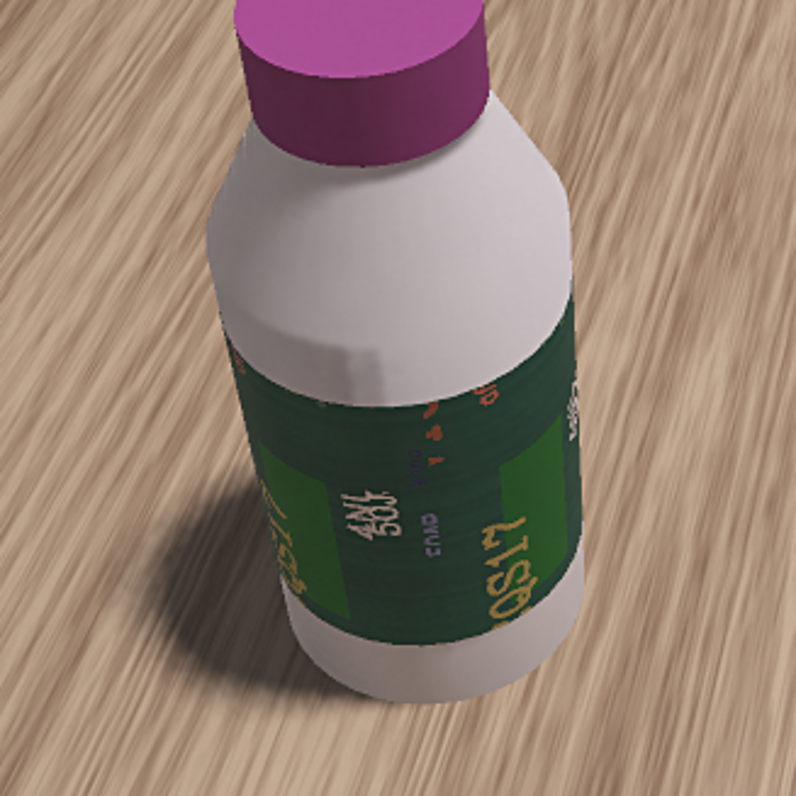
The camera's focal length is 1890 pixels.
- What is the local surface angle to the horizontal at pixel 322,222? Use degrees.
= 63
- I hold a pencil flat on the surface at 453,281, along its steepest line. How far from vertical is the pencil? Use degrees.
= 27
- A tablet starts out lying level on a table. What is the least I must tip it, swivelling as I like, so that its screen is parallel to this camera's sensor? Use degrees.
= 45
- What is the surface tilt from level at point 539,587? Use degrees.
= 89
